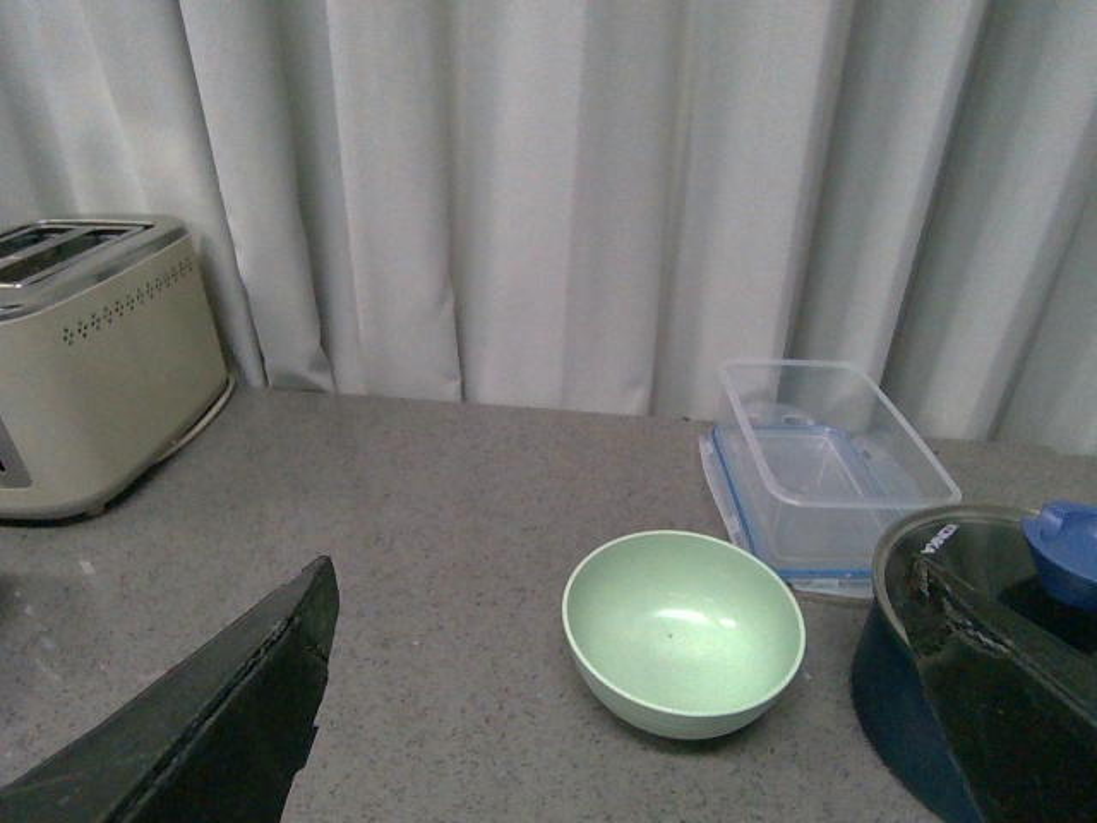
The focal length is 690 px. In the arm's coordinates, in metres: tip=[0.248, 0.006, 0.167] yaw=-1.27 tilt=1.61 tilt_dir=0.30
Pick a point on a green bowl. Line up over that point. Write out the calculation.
Green bowl: at (684, 630)
Spot straight below the gripper: below the image
Error right in the image ≈ 0.075 m
Error up in the image ≈ 0.244 m
Image right, in the arm's axes = (cos(yaw), sin(yaw)) = (cos(-1.27), sin(-1.27)) = (0.296, -0.955)
Image up, in the arm's axes = (-sin(yaw), cos(yaw)) = (0.955, 0.296)
Move = error right × image right + error up × image up = 0.075 × (0.296, -0.955) + 0.244 × (0.955, 0.296) = (0.255, 0.001) m
Goal = tip + move = (0.248, 0.006) + (0.255, 0.001) = (0.503, 0.007) m
Distance to move = √(0.255² + 0.001²) = 0.255 m
Lined up before moving (within 0.02 m)? 0.255 ≥ 0.02, so no
